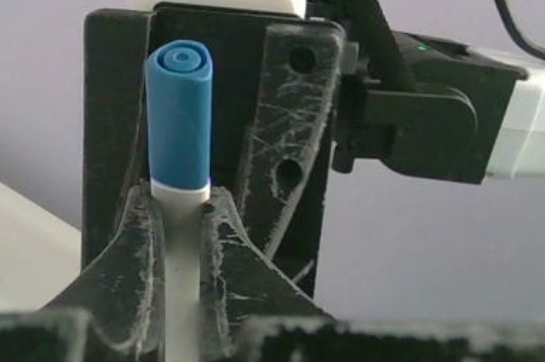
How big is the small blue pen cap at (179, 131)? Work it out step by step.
Real size ~ 2.9 cm
Endpoints: (179, 40), (179, 187)
Size in pixels = 187 - 40 = 147 px
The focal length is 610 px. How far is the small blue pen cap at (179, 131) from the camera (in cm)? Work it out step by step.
Distance from the camera = focal length * real size / size in pixels = 610 * 2.9 / 147 = 12.0 cm
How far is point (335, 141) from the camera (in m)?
0.273
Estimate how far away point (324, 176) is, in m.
0.188
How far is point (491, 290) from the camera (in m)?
0.672
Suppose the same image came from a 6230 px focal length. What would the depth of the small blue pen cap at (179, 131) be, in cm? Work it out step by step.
Distance from the camera = focal length * real size / size in pixels = 6230 * 2.9 / 147 = 122.9 cm
